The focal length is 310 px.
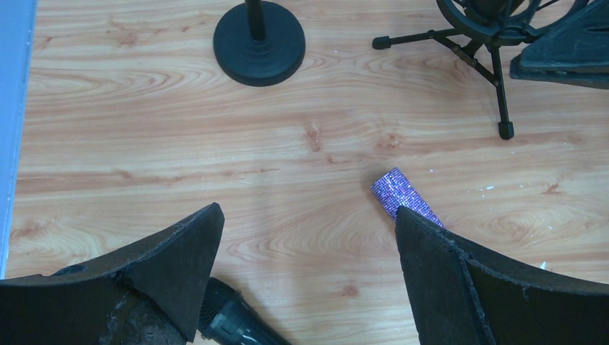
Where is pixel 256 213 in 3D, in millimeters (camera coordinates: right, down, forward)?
(-58, 41, 335)

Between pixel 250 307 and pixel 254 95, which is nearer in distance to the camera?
pixel 250 307

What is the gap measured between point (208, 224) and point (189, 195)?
0.734ft

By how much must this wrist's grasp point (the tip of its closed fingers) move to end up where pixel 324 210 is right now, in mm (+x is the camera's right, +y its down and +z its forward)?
(17, 21, 190)

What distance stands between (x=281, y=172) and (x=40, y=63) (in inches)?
12.33

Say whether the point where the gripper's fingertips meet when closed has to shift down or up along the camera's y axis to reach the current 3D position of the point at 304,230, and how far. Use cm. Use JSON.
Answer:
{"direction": "down", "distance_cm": 4.1}

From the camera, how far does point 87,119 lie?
1.144 ft

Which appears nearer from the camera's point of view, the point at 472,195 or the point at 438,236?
the point at 438,236

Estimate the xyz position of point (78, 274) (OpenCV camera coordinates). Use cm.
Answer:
(-5.1, 2.2, 6.8)

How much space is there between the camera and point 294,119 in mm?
361

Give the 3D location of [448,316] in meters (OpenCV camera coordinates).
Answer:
(0.042, 0.043, 0.093)

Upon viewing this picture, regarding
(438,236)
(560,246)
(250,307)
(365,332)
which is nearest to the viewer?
(438,236)

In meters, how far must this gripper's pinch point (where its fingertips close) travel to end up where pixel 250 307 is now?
0.184

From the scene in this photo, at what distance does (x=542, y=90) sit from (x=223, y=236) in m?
0.425

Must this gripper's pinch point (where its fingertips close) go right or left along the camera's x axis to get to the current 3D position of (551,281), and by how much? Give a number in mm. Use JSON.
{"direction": "right", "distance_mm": 54}

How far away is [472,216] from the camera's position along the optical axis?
346 millimetres

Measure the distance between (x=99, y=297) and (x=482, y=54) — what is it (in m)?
0.458

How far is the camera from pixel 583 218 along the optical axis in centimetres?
35.2

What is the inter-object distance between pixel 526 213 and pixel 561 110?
0.144 meters

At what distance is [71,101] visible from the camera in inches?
13.88

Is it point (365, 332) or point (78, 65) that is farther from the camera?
point (78, 65)

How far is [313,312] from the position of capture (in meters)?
0.316

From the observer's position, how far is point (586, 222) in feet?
1.151

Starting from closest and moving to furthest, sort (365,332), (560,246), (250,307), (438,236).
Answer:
(438,236)
(250,307)
(365,332)
(560,246)

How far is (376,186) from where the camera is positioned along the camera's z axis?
0.321 metres

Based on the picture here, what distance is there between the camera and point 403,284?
0.326 meters

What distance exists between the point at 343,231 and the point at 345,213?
19 mm
